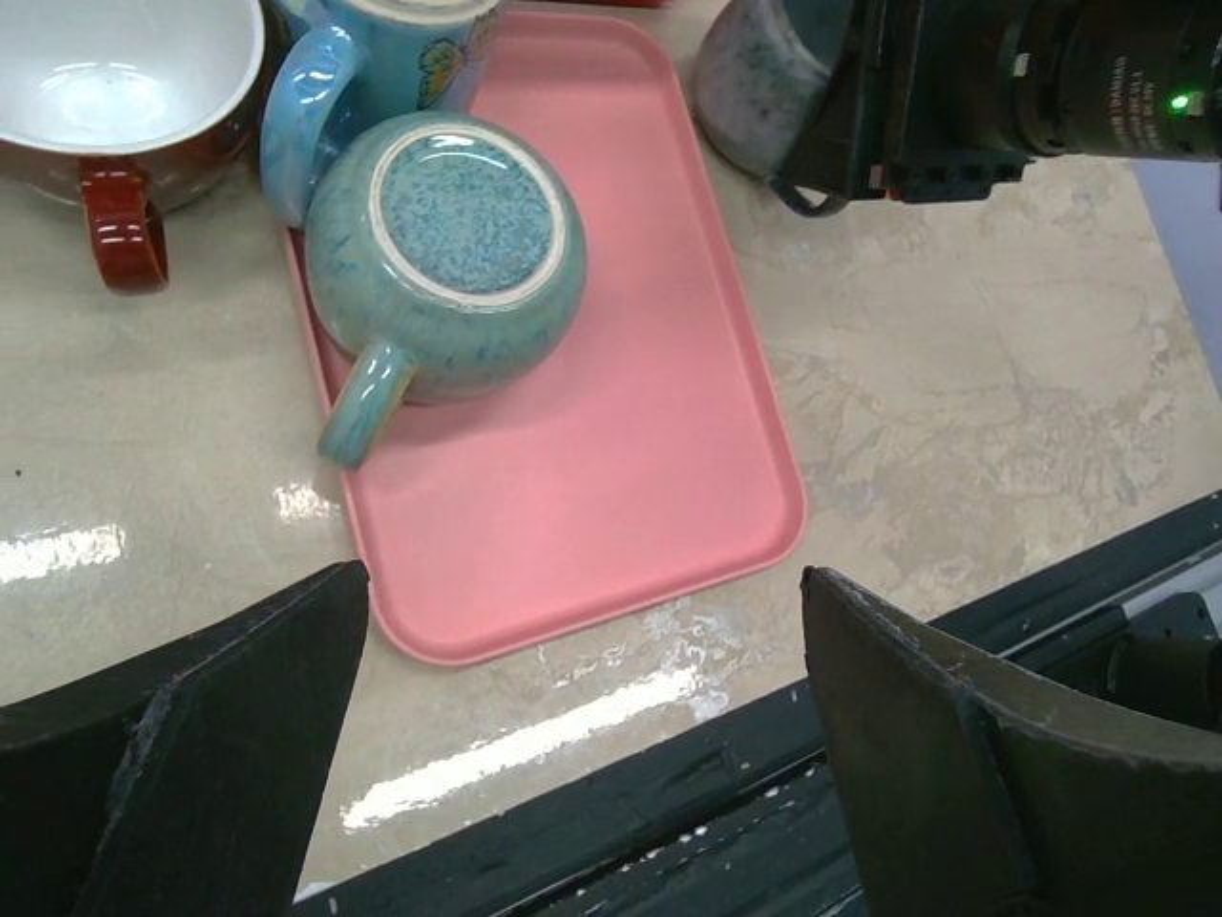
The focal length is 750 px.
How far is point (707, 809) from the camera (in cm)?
34.0
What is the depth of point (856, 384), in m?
0.431
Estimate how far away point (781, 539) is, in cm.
38.1
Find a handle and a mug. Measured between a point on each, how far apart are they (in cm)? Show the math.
Handle: at (125, 224), depth ≈ 22.9 cm
Mug: at (443, 234), depth ≈ 25.6 cm
Gap in the image plane ≈ 9.4 cm
Depth gap = 25.6 - 22.9 = 2.7 cm
Total distance = sqrt(gap in the image plane^2 + depth gap^2) = sqrt(9.4^2 + 2.7^2) = 9.8 cm
